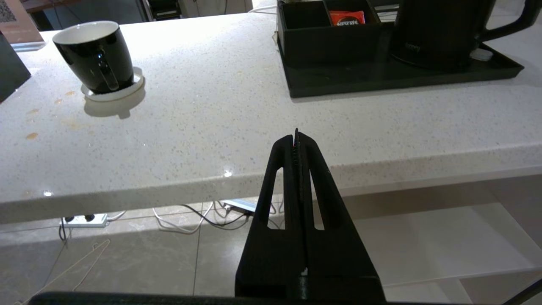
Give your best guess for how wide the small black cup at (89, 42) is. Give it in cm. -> Approximately 8.0 cm
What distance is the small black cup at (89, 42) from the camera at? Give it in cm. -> Approximately 35.8 cm
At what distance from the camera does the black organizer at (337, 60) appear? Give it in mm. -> Approximately 435 mm
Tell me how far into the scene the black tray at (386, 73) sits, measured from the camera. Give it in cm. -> Approximately 39.7 cm
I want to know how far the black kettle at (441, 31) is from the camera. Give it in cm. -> Approximately 39.0 cm
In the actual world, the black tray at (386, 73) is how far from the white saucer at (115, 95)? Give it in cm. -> Approximately 39.8 cm
